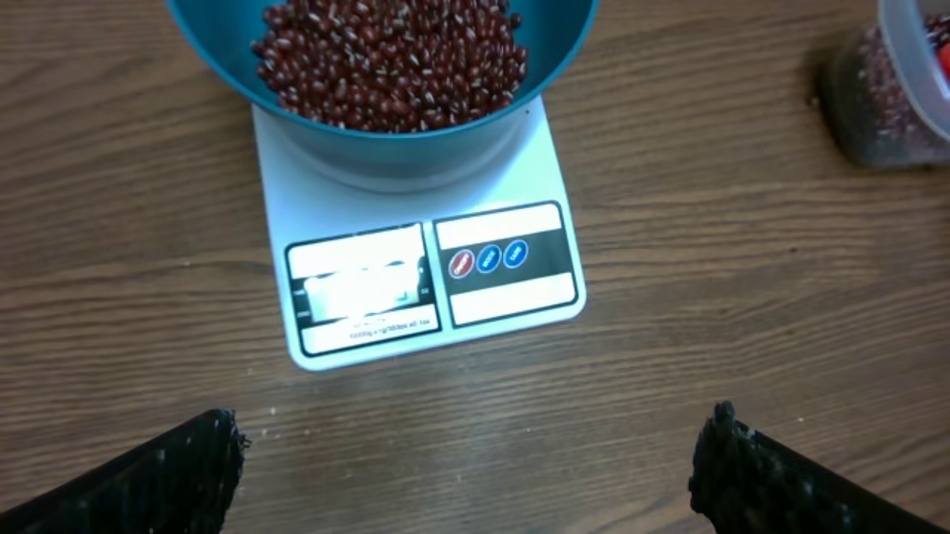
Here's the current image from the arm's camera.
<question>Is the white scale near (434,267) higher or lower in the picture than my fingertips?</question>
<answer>In the picture, the white scale near (434,267) appears higher than the fingertips.</answer>
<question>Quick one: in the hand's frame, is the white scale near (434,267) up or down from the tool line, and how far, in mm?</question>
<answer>In the end effector's frame, the vertical correction needed to align with the white scale near (434,267) is 35 mm down.</answer>
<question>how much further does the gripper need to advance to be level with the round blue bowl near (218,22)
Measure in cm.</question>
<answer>The round blue bowl near (218,22) is 15.1 cm ahead.</answer>
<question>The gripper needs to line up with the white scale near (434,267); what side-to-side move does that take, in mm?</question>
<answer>21 mm to the left or so.</answer>
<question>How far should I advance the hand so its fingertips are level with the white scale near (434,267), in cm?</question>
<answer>Estimated 14.8 cm.</answer>
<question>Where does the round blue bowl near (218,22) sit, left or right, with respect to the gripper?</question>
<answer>Left, judging by the image.</answer>
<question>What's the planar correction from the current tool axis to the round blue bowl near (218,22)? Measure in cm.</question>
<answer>The in-plane displacement from the gripper axis to the round blue bowl near (218,22) amounts to 10.6 cm to the left and 7.6 cm up.</answer>
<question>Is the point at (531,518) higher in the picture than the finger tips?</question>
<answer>No.</answer>
